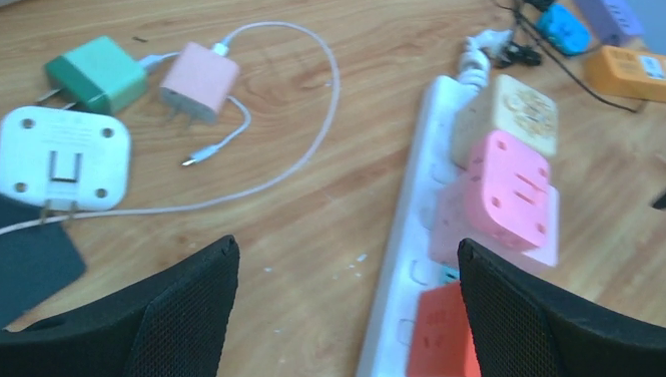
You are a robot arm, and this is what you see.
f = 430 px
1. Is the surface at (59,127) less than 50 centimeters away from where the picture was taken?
yes
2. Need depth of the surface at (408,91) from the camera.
From the viewpoint of this photo, the surface at (408,91) is 40 centimeters away.
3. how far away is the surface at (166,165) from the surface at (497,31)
A straight line from the surface at (497,31) to the surface at (166,165) would be 36 centimeters long.
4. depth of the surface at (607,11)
The scene depth at the surface at (607,11) is 55 centimeters.
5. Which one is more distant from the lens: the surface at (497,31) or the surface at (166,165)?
In terms of distance to the camera, between the surface at (497,31) and the surface at (166,165) the larger belongs to the surface at (497,31).
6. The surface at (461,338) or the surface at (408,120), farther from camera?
Between the surface at (461,338) and the surface at (408,120), the greater distance from the camera belongs to the surface at (408,120).
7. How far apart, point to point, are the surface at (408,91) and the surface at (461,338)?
From the surface at (408,91) to the surface at (461,338) it is 24 centimeters.
